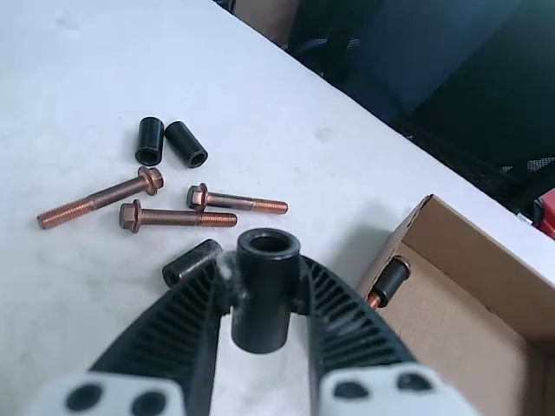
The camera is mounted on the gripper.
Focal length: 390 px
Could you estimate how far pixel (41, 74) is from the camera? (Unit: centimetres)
The camera is 30.3 cm from pixel (41, 74).

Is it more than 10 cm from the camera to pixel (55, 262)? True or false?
True

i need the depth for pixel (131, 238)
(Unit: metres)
Close to 0.236 m.

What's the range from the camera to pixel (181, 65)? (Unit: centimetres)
It's 38.0 cm away.

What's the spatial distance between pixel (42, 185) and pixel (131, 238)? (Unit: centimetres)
They're about 6.4 cm apart.

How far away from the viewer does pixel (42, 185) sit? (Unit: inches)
That's 9.4 in.

